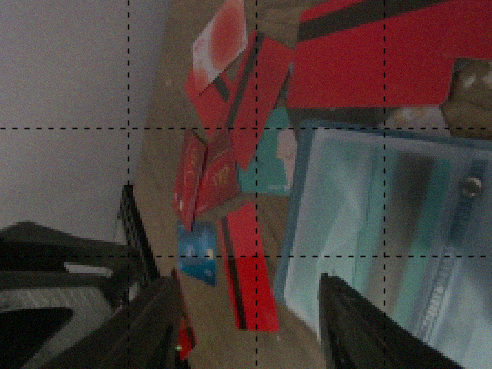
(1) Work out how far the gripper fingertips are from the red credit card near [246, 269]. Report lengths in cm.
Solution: 12.4
